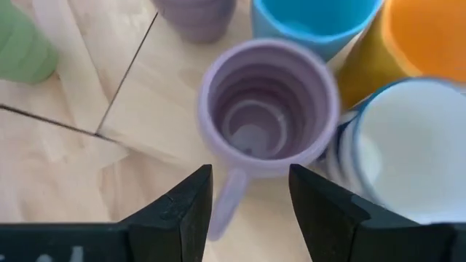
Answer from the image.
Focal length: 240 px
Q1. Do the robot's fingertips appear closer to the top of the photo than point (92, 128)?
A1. No.

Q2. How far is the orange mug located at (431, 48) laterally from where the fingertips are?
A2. About 149 mm to the right, I think.

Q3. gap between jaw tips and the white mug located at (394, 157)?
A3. 81 mm.

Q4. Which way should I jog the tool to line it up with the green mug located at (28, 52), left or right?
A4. Left, I think.

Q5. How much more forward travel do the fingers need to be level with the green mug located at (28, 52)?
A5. Around 178 mm forward.

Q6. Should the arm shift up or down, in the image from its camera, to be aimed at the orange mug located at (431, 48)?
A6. Nudge it up.

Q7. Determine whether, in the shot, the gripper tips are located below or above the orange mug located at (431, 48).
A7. The gripper tips appear below the orange mug located at (431, 48) in the shot.

